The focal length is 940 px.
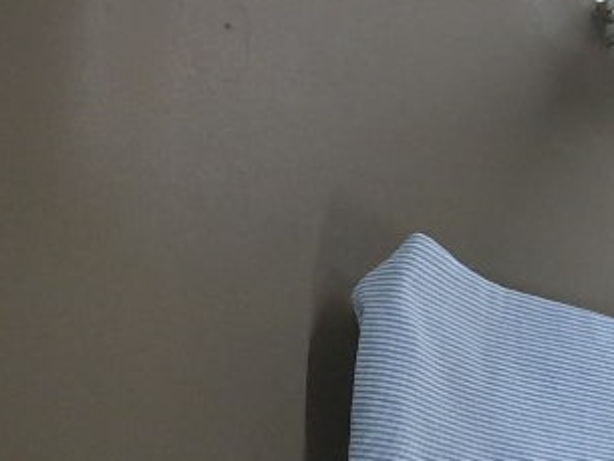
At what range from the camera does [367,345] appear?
40.2 cm

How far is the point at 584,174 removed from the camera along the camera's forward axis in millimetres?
539

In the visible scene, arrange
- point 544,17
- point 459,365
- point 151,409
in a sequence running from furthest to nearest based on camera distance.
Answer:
point 544,17
point 459,365
point 151,409

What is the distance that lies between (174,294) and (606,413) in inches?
9.66

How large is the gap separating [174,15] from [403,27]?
0.135 m

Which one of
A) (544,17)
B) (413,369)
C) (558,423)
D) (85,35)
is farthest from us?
(544,17)

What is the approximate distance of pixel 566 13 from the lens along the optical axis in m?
0.566

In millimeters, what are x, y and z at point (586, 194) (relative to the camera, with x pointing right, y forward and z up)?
(155, 535, 20)

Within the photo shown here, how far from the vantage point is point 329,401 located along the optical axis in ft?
1.328

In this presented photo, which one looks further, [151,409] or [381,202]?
[381,202]

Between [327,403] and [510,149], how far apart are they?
0.613 ft

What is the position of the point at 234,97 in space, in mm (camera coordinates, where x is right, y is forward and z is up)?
(-33, 418, 60)

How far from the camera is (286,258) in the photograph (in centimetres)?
41.1

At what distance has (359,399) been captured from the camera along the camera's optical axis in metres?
0.396

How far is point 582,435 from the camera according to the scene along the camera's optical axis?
1.564ft

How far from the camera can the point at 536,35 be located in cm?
54.6

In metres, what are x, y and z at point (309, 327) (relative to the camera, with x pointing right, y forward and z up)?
(0.001, 0.409, -0.042)

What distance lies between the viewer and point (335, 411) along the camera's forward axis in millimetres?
405

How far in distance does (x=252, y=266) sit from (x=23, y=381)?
0.365 ft

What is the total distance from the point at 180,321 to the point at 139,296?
0.019 meters

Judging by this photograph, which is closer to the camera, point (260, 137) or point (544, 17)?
point (260, 137)

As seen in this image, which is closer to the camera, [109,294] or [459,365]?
[109,294]

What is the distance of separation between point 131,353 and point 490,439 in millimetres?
180
